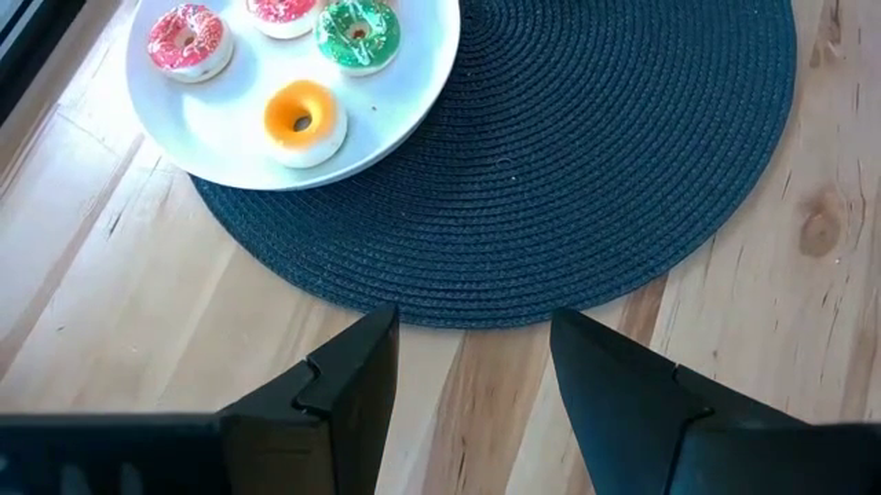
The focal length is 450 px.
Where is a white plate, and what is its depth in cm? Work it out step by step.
Position in the image: (200, 117)
Edges: (130, 94), (438, 94)
Apparent size = 438 - 130 = 308 px
Real size ≈ 17.9 cm
Distance = focal length * real size / apparent size = 450 * 17.9 / 308 = 26.2 cm
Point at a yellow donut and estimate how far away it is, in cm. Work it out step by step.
Position in the image: (307, 145)
Edges: (286, 87), (323, 160)
Apparent size = sqrt((323 - 286)^2 + (160 - 87)^2) = 82 px
Real size ≈ 4.7 cm
Distance = focal length * real size / apparent size = 450 * 4.7 / 82 = 25.8 cm
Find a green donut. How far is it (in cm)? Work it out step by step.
Position in the image: (359, 28)
Edges: (317, 37), (399, 37)
Apparent size = 399 - 317 = 82 px
Real size ≈ 4.7 cm
Distance = focal length * real size / apparent size = 450 * 4.7 / 82 = 25.8 cm
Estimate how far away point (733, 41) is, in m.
0.257
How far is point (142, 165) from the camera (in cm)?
26.5
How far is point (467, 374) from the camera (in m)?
0.219
